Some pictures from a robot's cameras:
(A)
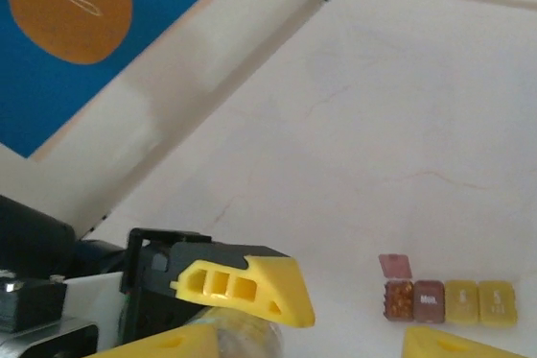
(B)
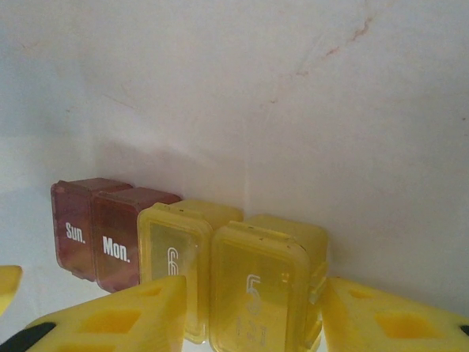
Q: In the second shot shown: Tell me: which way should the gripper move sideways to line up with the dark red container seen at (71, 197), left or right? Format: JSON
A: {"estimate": "left"}
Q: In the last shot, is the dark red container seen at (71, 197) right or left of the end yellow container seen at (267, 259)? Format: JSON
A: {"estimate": "left"}
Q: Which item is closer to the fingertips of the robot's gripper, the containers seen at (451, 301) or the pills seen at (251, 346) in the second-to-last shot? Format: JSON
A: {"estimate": "pills"}
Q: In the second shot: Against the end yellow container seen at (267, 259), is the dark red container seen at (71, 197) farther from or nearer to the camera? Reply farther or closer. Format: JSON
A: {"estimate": "farther"}
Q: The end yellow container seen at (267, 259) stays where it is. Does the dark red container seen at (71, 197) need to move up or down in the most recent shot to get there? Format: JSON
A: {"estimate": "down"}
